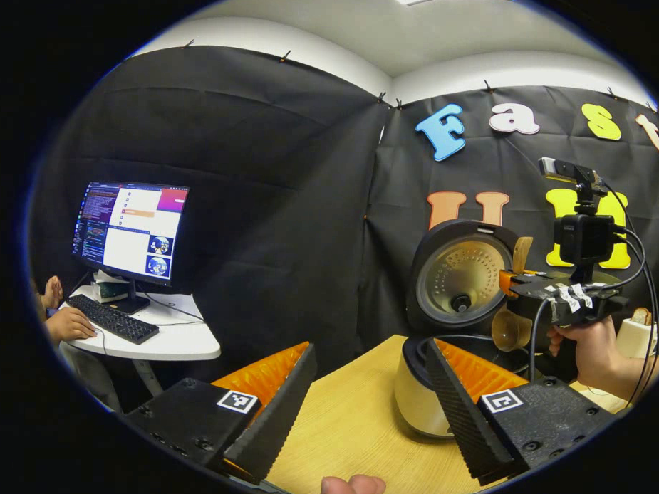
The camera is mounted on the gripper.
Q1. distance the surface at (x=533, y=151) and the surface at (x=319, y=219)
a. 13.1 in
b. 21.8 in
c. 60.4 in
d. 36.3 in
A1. d. 36.3 in

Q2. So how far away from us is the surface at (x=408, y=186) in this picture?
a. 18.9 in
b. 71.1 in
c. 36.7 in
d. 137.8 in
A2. c. 36.7 in

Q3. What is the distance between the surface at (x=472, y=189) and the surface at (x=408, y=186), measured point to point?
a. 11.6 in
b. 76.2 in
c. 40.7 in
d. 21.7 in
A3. a. 11.6 in

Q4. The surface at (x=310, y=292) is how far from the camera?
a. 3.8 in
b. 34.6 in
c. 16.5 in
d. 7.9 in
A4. b. 34.6 in

